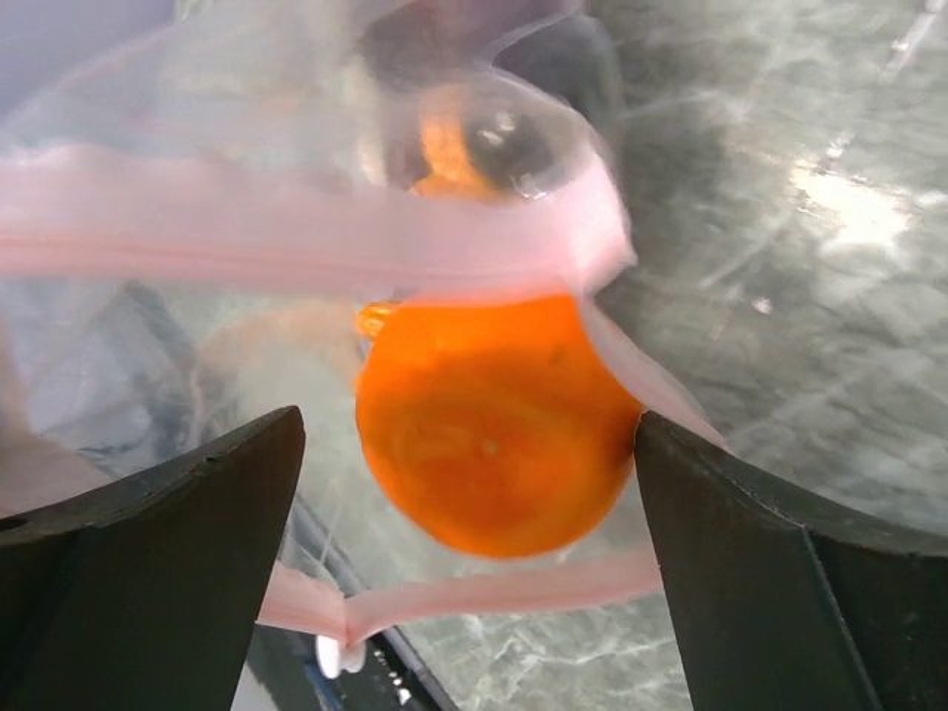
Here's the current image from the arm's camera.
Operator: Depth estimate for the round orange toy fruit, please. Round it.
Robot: 6 in
